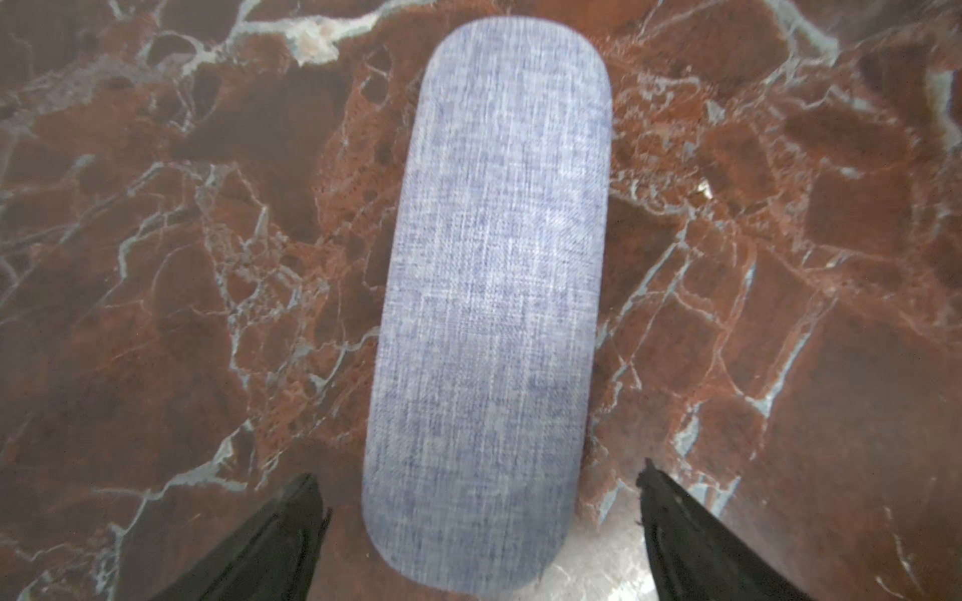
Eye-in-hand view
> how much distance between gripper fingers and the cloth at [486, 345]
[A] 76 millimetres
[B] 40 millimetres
[B] 40 millimetres
